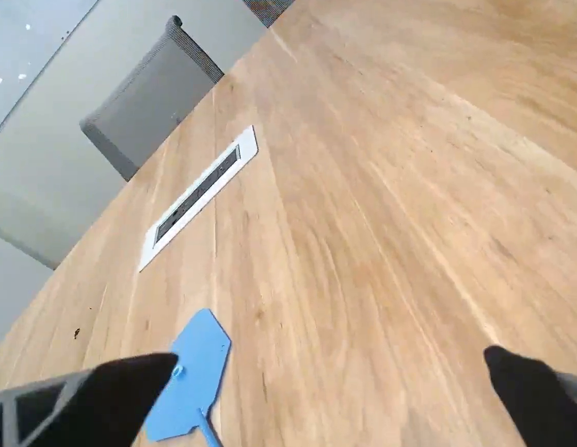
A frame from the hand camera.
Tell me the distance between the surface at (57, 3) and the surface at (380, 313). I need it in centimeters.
294.6
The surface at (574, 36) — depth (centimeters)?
31.9
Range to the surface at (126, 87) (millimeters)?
1396
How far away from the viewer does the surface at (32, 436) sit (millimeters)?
75
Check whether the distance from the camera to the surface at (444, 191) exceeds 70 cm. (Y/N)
N
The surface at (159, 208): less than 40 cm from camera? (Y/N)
N
